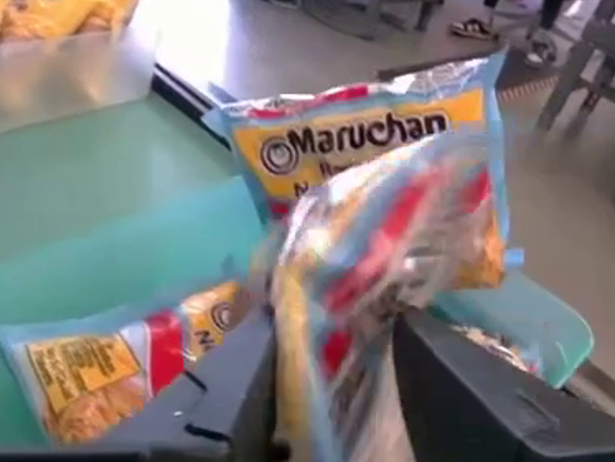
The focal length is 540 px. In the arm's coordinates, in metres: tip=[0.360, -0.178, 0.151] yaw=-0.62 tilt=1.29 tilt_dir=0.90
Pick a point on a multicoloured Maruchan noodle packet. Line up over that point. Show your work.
Multicoloured Maruchan noodle packet: pixel (342, 279)
Going straight down, the gripper lands at: (352, 339)
Gap right in the picture ≈ -0.005 m
Gap up in the picture ≈ 0.003 m
Picture right, in the arm's axes = (cos(yaw), sin(yaw)) = (cos(-0.62), sin(-0.62)) = (0.814, -0.581)
Picture up, in the arm's axes = (-sin(yaw), cos(yaw)) = (0.581, 0.814)
Move = gap right * picture right + gap up * picture up = -0.005 * (0.814, -0.581) + 0.003 * (0.581, 0.814) = (-0.002, 0.005) m
Goal = tip + move = (0.360, -0.178) + (-0.002, 0.005) = (0.358, -0.173) m
Length of the move = sqrt((-0.002)^2 + 0.005^2) = 0.005 m
Already lined up (within 0.02 m)? 0.005 < 0.02, so yes
